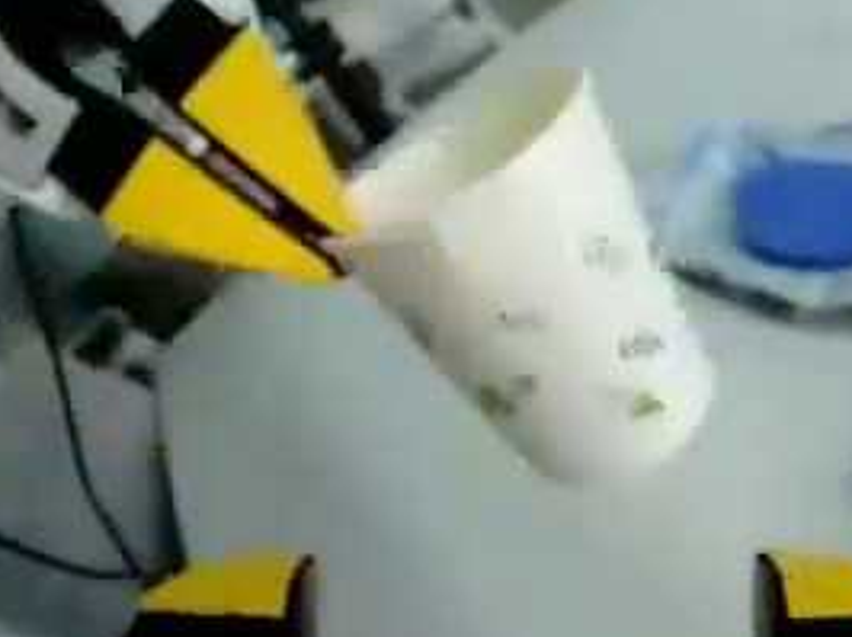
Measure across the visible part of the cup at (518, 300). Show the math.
Actual size ≈ 4.8 cm
Edge pixels: (419, 342), (649, 245)
Size in the image = √((649 - 419)² + (342 - 245)²) = 250 px
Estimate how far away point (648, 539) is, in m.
0.24
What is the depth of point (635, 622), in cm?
22.0
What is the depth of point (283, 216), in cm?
13.1
